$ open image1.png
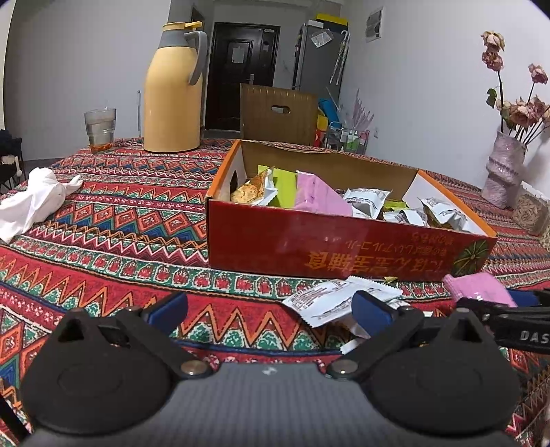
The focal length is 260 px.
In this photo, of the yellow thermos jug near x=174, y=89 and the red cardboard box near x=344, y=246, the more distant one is the yellow thermos jug.
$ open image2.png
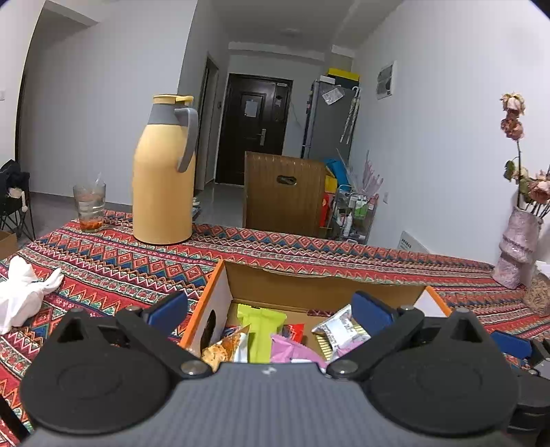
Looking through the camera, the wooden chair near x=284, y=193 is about 45.9 in away.
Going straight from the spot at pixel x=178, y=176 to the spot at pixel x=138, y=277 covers 8.4 in.
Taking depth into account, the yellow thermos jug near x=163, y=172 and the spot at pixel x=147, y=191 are 2.1 in apart.
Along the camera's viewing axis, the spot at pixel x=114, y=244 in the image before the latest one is 9.4 in out.
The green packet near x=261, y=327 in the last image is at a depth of 10.0 in.
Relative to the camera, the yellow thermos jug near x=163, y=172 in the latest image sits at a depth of 18.3 in.
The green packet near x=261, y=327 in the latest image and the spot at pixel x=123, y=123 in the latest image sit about 116.4 in from each other.
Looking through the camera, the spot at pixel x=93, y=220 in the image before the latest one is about 10.7 in away.
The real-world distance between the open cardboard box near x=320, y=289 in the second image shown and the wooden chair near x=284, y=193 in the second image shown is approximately 33.2 in.
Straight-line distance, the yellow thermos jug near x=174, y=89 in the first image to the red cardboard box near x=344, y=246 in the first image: 19.0 in.
